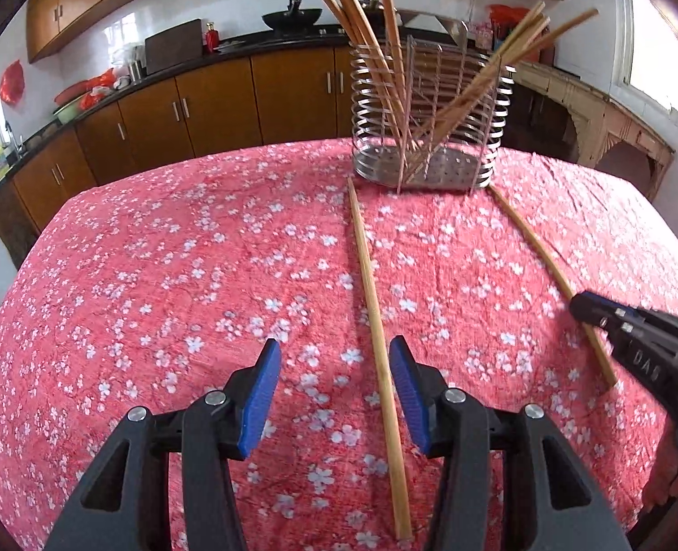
(1) When you look at this photo, can you tell me which of the two, pixel (x=365, y=314) or pixel (x=255, y=64), is positioned farther away from the camera that took it?
Solution: pixel (x=255, y=64)
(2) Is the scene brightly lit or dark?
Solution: Brightly lit
(3) What's the 3D distance pixel (x=374, y=212) to pixel (x=365, y=314), in metres? Just the number.
Solution: 0.098
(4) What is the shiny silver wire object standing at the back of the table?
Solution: A metal basket
(5) From where this photo was taken, how far away is the red flowered tablecloth near (x=158, y=274), in metres? Just the number.
Solution: 0.182
(6) Estimate the camera's range to pixel (x=199, y=385). [metres] Just the number.
Solution: 0.128
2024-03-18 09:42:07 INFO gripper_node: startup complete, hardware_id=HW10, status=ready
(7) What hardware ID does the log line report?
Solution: The log line reports the hardware ID HW10.
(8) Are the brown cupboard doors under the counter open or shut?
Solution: Shut
